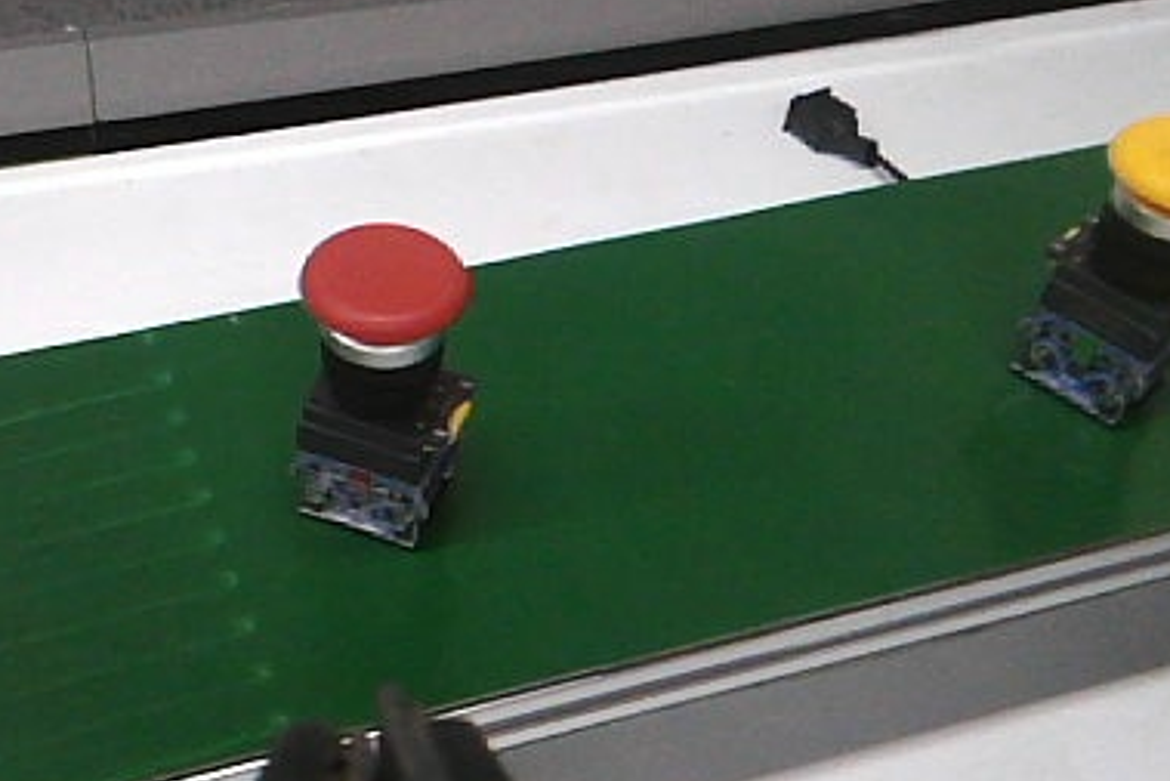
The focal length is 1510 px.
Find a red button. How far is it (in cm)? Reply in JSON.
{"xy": [381, 282], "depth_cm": 32.9}
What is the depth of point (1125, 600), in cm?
41.1
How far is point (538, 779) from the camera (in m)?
0.383
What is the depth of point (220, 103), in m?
0.609
